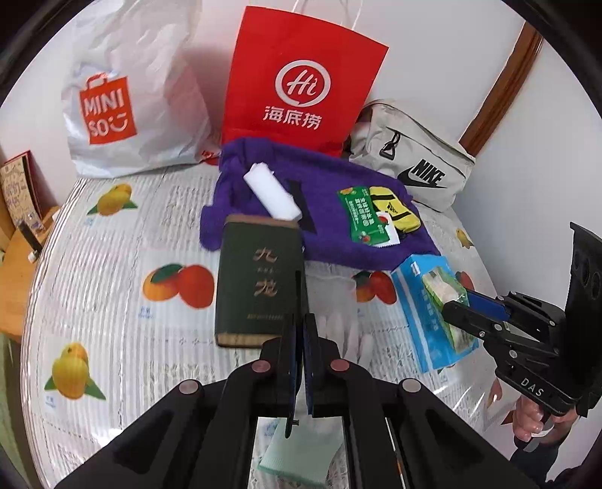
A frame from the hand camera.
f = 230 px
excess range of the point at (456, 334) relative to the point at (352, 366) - 8.1 centimeters
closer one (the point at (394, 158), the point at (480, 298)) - The point at (480, 298)
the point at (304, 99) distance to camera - 30.4 centimeters
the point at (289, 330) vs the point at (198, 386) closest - The point at (198, 386)
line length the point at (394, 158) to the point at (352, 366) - 44.7 centimeters
